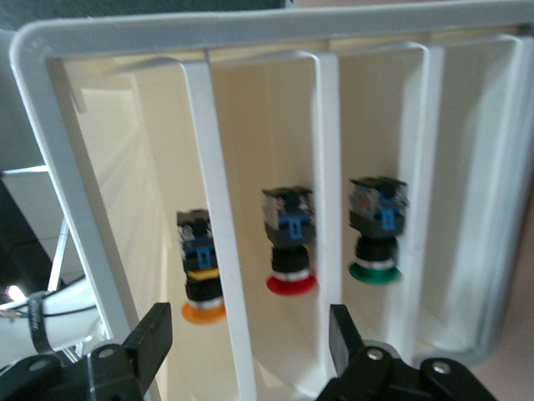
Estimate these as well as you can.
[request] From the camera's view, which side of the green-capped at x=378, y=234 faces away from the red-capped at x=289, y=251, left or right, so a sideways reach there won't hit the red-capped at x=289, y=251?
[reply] right
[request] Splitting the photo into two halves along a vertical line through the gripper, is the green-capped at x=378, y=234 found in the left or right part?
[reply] right
